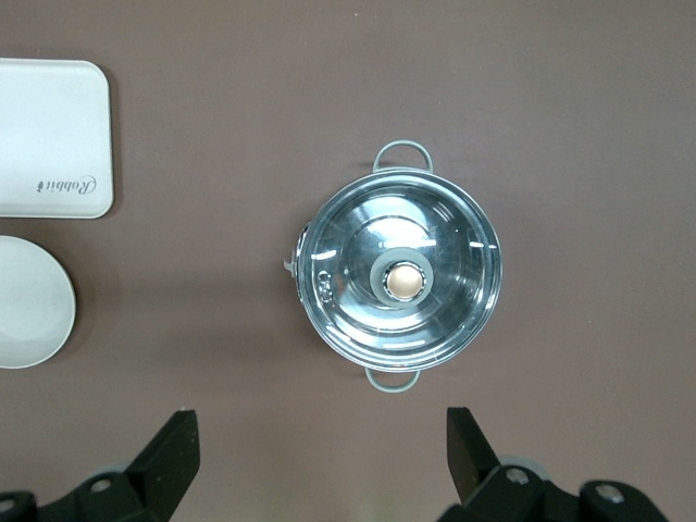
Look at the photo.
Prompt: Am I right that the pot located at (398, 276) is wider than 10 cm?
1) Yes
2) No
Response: 1

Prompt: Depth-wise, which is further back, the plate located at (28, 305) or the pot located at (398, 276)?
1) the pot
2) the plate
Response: 2

